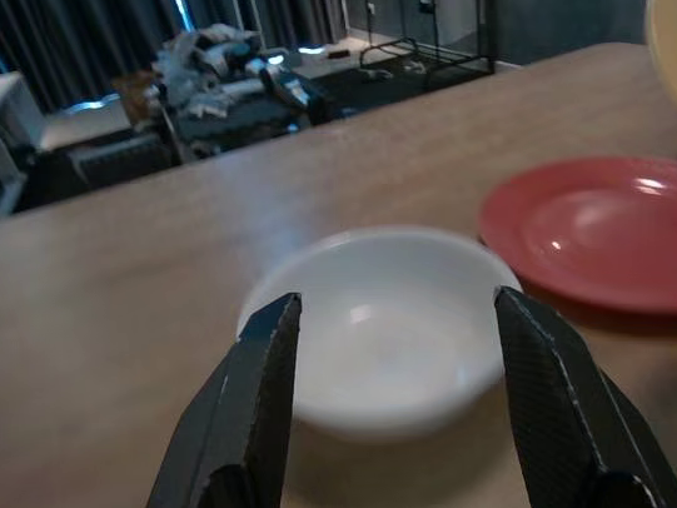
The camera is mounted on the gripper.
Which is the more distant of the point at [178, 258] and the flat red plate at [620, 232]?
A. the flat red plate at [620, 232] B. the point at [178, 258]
B
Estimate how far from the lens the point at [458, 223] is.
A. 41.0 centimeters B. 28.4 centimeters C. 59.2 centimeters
A
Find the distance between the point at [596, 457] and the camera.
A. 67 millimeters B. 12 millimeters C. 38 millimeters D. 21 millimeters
A
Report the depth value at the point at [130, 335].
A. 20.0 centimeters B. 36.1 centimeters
B
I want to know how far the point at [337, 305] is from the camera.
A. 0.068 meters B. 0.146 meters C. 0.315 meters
C
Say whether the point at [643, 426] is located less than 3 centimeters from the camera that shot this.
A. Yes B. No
B
